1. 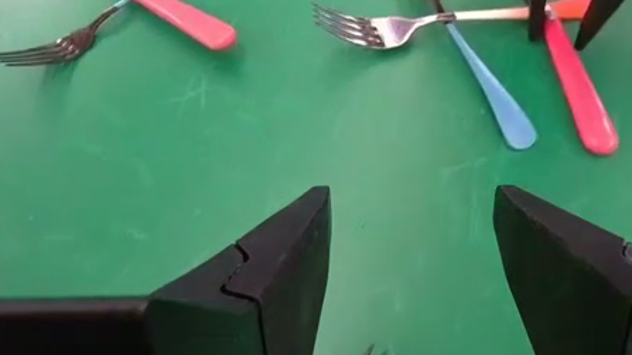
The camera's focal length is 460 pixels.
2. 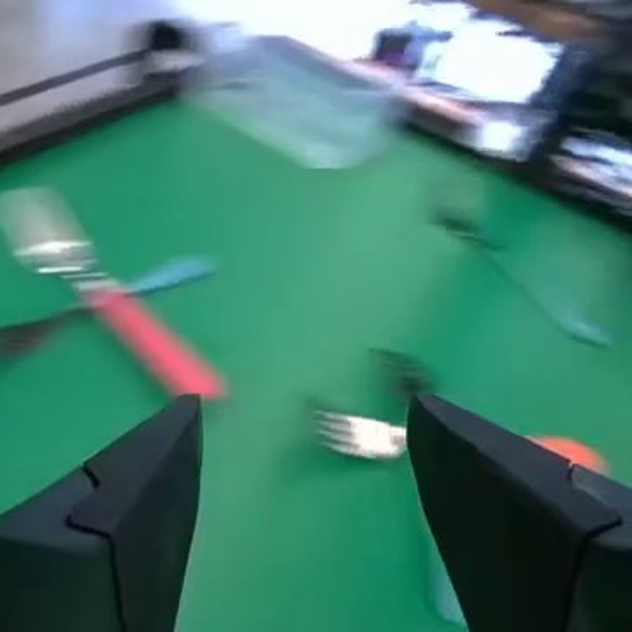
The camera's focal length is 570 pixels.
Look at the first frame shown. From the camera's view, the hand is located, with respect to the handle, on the left.
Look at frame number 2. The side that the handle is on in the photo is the left.
